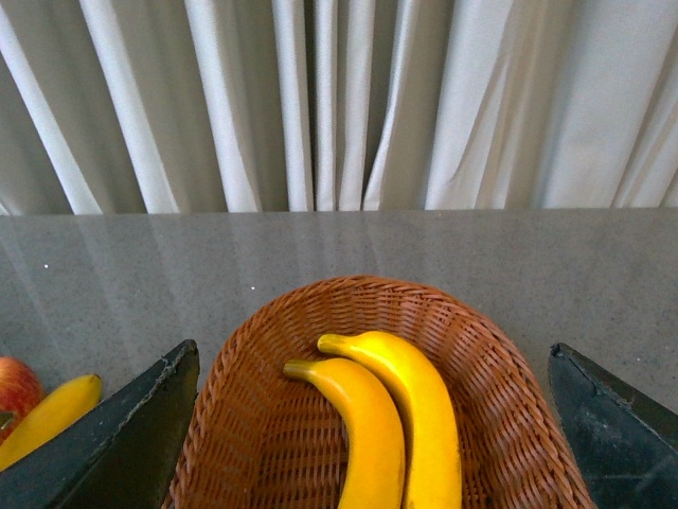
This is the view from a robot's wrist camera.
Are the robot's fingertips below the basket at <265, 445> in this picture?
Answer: No.
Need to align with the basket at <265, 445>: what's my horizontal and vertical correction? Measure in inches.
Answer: Roughly 3 in left and 8 in down.
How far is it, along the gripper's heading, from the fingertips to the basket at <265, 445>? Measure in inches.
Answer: About 5 in along the axis.
